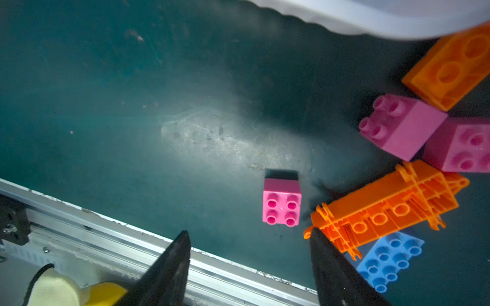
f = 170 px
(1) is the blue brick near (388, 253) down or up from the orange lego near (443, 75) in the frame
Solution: down
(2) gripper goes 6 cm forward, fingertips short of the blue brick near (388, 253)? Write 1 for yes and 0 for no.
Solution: 0
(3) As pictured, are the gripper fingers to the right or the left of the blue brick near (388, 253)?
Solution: left
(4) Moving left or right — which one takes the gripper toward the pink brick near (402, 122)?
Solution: right
